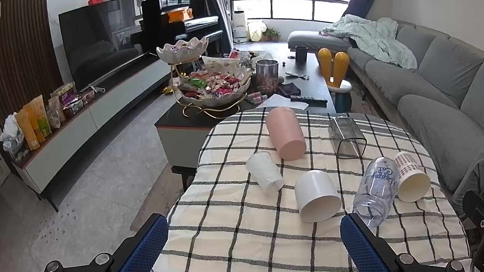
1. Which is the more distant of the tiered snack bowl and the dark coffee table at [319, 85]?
the dark coffee table
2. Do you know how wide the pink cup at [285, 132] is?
67 mm
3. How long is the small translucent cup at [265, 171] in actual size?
82 mm
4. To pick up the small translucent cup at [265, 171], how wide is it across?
49 mm
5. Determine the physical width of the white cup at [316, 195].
63 mm
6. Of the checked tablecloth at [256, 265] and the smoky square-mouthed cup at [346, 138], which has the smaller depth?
the checked tablecloth
